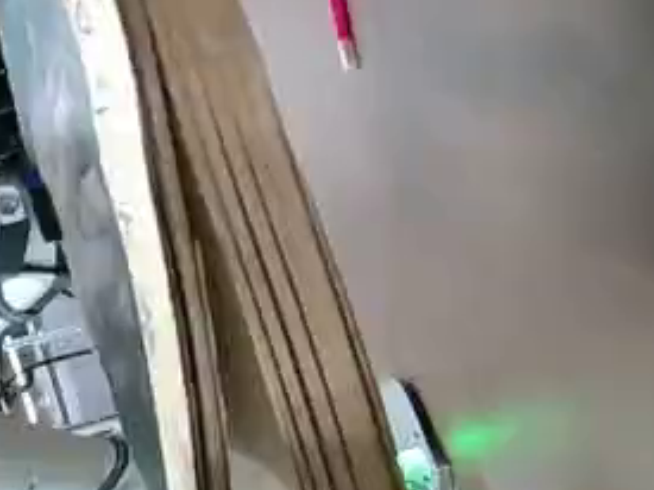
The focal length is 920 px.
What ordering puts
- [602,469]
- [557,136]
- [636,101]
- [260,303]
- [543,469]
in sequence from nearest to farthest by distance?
[260,303], [636,101], [557,136], [602,469], [543,469]

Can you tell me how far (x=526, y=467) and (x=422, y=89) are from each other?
334 millimetres

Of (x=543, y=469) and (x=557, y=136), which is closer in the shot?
(x=557, y=136)

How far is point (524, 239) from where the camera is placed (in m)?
0.685

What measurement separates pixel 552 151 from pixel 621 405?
0.544ft

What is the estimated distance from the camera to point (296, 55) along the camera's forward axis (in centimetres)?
125.9

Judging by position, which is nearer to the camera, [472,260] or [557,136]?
[557,136]

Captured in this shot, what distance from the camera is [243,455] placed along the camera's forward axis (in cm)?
19.1

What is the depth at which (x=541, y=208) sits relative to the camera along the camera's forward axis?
0.639 m

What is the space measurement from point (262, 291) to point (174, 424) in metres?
0.034

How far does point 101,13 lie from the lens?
0.175 meters

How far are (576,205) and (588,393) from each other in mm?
142

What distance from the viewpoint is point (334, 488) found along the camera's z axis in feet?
0.557

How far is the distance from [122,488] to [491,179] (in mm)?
611

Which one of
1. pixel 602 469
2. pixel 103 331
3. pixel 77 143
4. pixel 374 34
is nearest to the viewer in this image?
pixel 77 143

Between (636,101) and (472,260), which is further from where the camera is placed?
(472,260)

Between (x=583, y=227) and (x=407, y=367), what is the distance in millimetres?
569

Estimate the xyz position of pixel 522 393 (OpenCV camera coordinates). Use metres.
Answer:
(0.155, 0.120, 0.776)

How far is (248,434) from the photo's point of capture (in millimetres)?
183

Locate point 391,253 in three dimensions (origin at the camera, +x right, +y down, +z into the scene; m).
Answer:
(0.069, 0.009, 1.061)

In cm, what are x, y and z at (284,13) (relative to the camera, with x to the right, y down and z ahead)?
(-6.0, -31.5, 124.9)

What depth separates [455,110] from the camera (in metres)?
0.746

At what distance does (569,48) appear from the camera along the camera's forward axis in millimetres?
544
